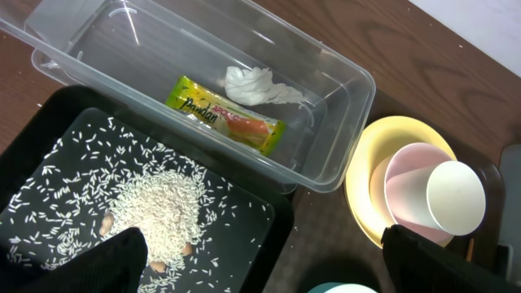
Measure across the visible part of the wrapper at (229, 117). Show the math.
Real size ≈ 13.2 cm
Edge pixels: (173, 90), (277, 140)
Apparent size = √((277 − 173)² + (140 − 90)²) = 115 px
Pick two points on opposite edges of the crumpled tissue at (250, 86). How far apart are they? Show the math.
Real size ≈ 8.5 cm
Edge pixels: (224, 85), (294, 88)
Apparent size = √((294 − 224)² + (88 − 85)²) = 70 px
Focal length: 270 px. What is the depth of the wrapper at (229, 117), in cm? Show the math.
Distance = focal length × real size / apparent size = 270 × 13.2 / 115 = 31.0 cm
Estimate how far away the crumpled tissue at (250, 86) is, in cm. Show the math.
Distance = focal length × real size / apparent size = 270 × 8.5 / 70 = 32.8 cm
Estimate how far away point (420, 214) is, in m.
0.278
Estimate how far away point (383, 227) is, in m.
0.340
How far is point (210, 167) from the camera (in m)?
0.306
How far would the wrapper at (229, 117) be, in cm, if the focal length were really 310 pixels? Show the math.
Distance = focal length × real size / apparent size = 310 × 13.2 / 115 = 35.6 cm
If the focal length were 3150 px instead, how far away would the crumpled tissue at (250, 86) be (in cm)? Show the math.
Distance = focal length × real size / apparent size = 3150 × 8.5 / 70 = 382.5 cm
